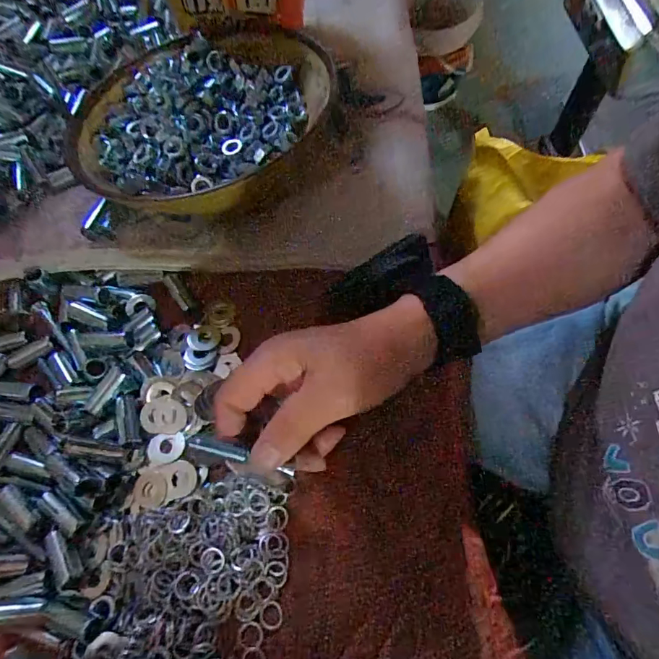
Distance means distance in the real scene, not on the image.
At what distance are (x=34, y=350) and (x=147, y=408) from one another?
105mm

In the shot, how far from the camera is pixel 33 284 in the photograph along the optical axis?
32.9 cm

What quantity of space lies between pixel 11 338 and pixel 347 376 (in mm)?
257

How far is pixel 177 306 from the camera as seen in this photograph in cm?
32.6

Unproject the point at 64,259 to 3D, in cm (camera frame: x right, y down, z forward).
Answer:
(-19.7, -5.2, 33.1)

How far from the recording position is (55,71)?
414mm

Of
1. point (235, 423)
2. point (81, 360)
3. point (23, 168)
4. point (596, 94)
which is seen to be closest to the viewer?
point (235, 423)

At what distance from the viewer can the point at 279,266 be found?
344mm

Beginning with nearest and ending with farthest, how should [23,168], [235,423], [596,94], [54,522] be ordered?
[235,423], [54,522], [23,168], [596,94]

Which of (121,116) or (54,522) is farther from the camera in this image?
(121,116)

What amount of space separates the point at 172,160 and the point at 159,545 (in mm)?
258

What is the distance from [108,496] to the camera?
273 mm

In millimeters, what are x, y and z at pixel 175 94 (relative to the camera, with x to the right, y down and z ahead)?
(-117, -179, 339)

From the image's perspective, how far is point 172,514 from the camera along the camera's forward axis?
0.872 ft

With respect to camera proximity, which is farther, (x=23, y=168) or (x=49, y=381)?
(x=23, y=168)

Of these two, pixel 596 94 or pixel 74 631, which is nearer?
pixel 74 631

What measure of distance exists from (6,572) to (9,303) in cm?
18.3

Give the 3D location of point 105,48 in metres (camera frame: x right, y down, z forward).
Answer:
(-0.215, -0.270, 0.427)

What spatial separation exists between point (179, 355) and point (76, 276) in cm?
10.1

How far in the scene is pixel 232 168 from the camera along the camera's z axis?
0.330 m

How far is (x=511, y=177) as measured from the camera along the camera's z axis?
0.400 metres

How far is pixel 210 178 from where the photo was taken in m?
0.324

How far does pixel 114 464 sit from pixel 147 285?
0.129 m
